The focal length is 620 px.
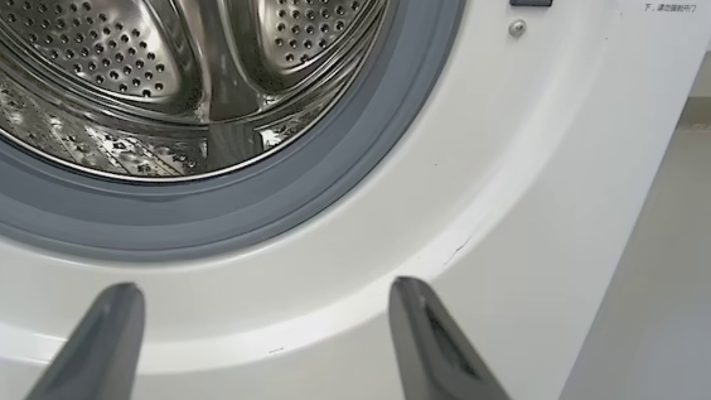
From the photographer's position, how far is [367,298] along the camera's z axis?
401 mm

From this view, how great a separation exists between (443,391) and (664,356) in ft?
2.532

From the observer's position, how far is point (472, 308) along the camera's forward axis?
16.10 inches

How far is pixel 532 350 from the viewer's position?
444mm

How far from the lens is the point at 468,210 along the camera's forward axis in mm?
377

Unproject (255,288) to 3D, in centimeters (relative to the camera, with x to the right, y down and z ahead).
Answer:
(-6.3, 5.6, 39.2)

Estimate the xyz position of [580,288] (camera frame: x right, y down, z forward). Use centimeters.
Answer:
(14.1, 5.6, 41.5)

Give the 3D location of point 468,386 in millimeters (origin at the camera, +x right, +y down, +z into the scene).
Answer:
(15, 25, 88)

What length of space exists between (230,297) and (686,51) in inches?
11.29

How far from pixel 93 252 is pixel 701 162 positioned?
1.113 m

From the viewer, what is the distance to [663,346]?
773mm

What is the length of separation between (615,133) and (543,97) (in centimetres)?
4.3

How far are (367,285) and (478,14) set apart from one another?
0.577 ft

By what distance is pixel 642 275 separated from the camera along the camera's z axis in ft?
2.902

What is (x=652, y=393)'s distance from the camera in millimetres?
713

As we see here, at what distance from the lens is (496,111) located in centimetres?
34.8

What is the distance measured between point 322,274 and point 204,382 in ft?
0.357

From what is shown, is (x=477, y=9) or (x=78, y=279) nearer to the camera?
(x=477, y=9)

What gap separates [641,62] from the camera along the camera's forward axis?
32.8cm
